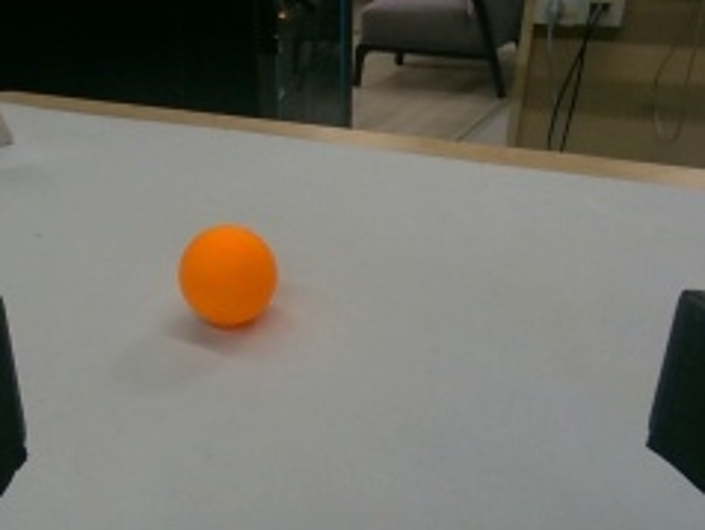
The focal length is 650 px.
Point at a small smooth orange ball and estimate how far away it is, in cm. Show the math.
Pixel: (226, 270)
Opposite edges: (194, 241), (263, 310)
Span in pixels = sqrt((263 - 194)**2 + (310 - 241)**2) = 98 px
Physical span ~ 3.9 cm
Depth = focal length * physical span / span in pixels = 650 * 3.9 / 98 = 25.9 cm
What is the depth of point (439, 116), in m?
2.508
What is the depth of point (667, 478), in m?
0.191
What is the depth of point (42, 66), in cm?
120.8
